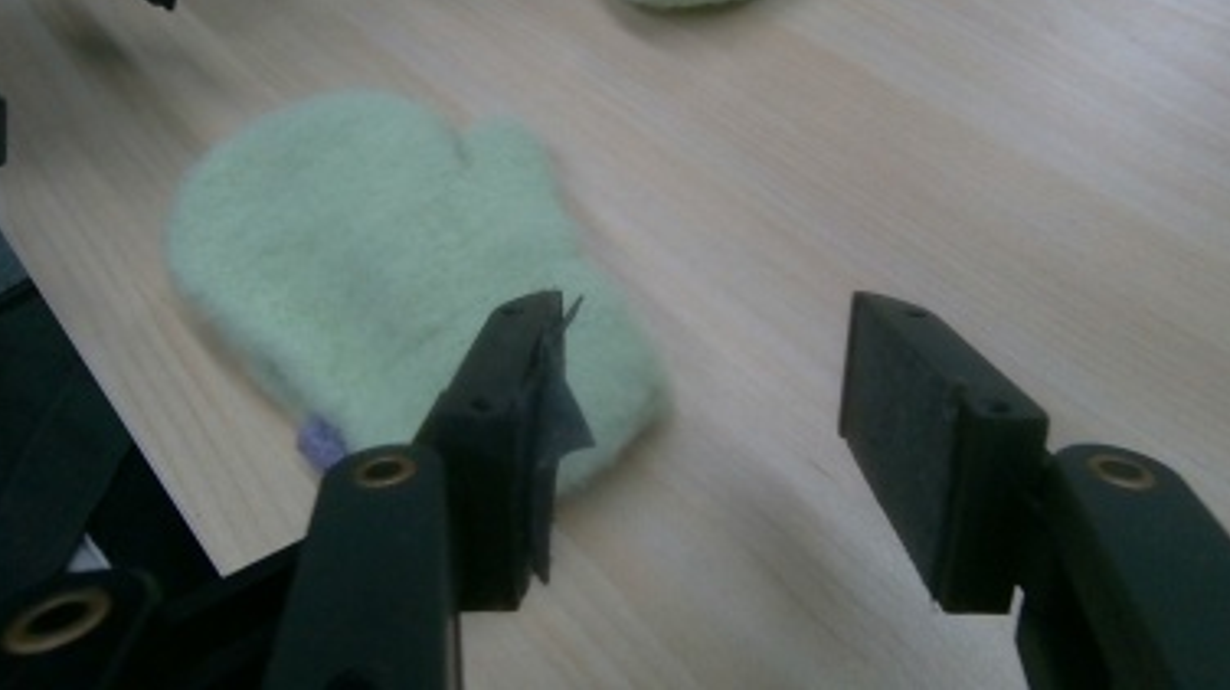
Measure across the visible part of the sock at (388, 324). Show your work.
Physical size ≈ 7.1 cm
Opposite edges: (288, 403), (556, 194)
Size in pixels = sqrt((556 - 288)^2 + (403 - 194)^2) = 340 px
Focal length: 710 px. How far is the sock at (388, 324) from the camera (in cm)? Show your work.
Depth = focal length * physical size / size in pixels = 710 * 7.1 / 340 = 14.8 cm
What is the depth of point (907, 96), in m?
0.185
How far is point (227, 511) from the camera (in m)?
0.146
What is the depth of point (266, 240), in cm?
15.1
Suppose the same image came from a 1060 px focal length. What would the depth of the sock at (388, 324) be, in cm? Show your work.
Depth = focal length * physical size / size in pixels = 1060 * 7.1 / 340 = 22.1 cm
